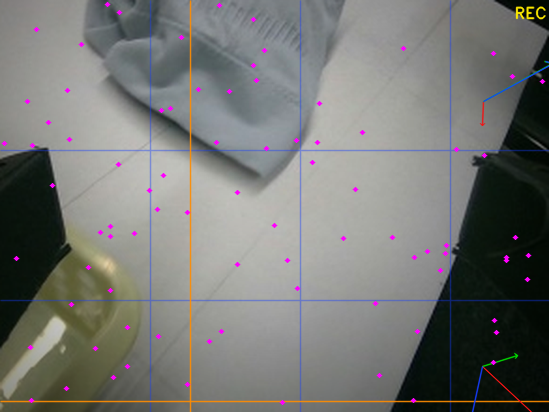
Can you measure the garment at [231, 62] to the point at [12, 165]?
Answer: 192 millimetres
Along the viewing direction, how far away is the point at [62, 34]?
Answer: 270 millimetres
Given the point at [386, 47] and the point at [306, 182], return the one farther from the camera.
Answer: the point at [386, 47]
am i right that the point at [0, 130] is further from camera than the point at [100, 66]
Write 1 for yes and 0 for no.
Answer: 0
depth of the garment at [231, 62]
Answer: 244 millimetres
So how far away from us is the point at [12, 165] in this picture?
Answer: 71 millimetres
